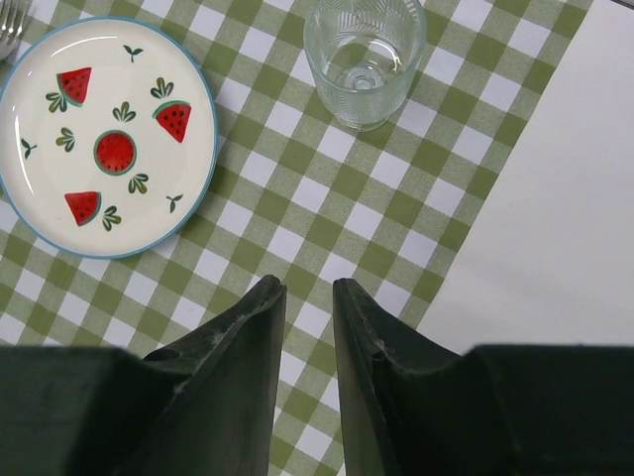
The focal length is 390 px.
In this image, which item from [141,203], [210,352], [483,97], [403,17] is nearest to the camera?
[210,352]

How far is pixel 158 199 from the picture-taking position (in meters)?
0.337

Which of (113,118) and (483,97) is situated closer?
(483,97)

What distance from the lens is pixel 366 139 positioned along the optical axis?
1.066 ft

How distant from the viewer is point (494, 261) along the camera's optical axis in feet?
1.037

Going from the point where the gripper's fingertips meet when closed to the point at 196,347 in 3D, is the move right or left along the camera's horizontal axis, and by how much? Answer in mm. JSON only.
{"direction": "left", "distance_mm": 21}

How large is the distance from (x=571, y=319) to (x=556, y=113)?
16.6 cm

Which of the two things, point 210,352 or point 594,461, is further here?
point 210,352

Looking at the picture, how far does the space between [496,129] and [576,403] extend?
0.326 meters

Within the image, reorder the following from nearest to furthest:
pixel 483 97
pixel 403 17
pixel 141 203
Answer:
pixel 403 17, pixel 483 97, pixel 141 203

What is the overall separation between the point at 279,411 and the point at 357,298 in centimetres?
26.7

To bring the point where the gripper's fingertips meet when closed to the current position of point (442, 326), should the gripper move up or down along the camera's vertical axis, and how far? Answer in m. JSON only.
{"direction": "down", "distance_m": 0.058}

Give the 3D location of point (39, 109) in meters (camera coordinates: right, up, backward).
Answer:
(-0.248, 0.113, -0.347)

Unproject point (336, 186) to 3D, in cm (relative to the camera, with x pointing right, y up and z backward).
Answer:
(1.8, 4.0, -32.9)

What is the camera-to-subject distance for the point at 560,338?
0.312 m

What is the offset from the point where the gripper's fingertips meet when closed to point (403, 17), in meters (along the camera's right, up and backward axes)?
(0.055, 0.146, -0.078)

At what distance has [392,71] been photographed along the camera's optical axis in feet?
1.001

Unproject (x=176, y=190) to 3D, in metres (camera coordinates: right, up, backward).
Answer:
(-0.119, 0.038, -0.334)

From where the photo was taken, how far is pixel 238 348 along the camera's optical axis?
78 mm

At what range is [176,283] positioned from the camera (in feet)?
1.134

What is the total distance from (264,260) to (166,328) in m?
0.110

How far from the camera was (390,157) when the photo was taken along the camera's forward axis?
0.323m

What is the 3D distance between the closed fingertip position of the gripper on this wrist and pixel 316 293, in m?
0.186

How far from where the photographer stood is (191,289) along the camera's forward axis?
0.344m

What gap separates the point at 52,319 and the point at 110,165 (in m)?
0.156

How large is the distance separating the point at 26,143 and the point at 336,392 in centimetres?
35.5

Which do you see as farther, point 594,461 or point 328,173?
point 328,173
